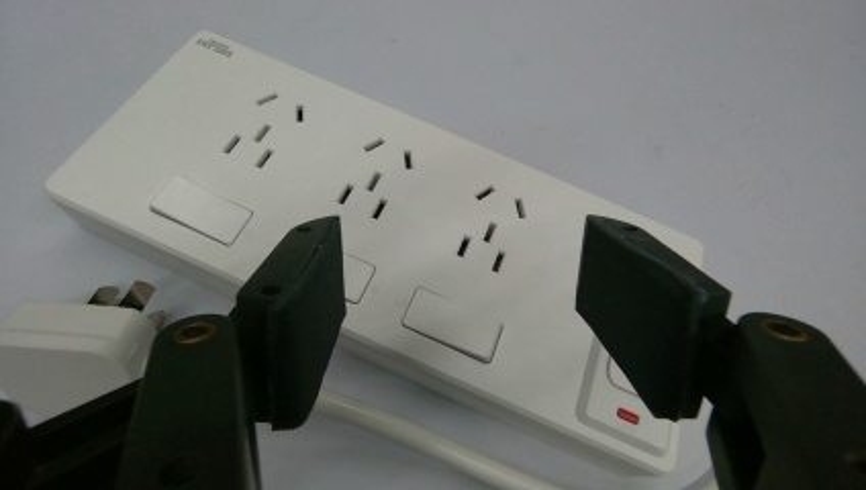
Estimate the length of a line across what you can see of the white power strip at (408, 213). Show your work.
Actual size ≈ 8.5 cm
Edge pixels: (349, 349), (445, 132)
Size in pixels = √((445 - 349)² + (349 - 132)²) = 237 px
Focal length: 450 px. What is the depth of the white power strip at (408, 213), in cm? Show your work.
Distance = focal length × actual size / size in pixels = 450 × 8.5 / 237 = 16.1 cm
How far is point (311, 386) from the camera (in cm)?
8.1
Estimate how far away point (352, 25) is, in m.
0.220
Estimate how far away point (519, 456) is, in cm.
14.5
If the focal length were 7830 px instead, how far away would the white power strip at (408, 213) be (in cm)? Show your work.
Distance = focal length × actual size / size in pixels = 7830 × 8.5 / 237 = 280.8 cm
